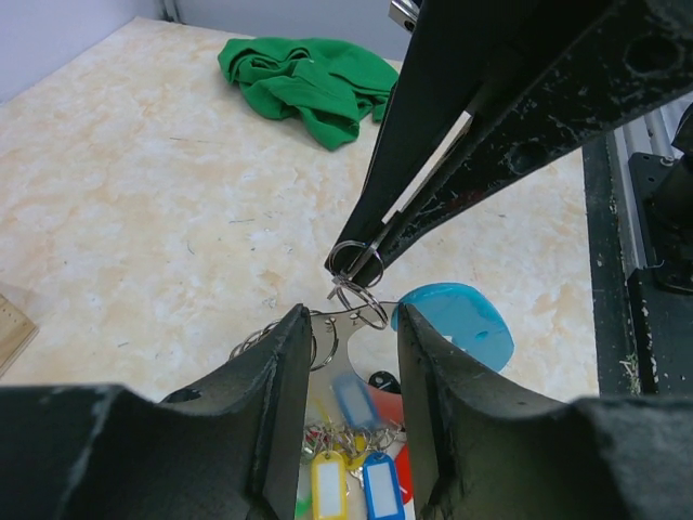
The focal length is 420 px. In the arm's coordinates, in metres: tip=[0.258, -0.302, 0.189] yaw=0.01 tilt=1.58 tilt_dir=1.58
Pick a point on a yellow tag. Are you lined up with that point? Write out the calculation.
Yellow tag: at (328, 471)
Going straight down, the gripper lands at: (360, 457)
Gap right in the image ≈ -0.021 m
Gap up in the image ≈ -0.009 m
Image right, in the arm's axes = (cos(yaw), sin(yaw)) = (cos(0.01), sin(0.01)) = (1.000, 0.010)
Image up, in the arm's axes = (-sin(yaw), cos(yaw)) = (-0.010, 1.000)
Move = gap right · image right + gap up · image up = -0.021 · (1.000, 0.010) + (-0.009) · (-0.010, 1.000) = (-0.021, -0.009) m
Target = tip + move = (0.258, -0.302) + (-0.021, -0.009) = (0.237, -0.311) m
Distance to move = √((-0.021)² + (-0.009)²) = 0.023 m
Lined up (within 0.02 m)? 0.023 ≥ 0.02, so no
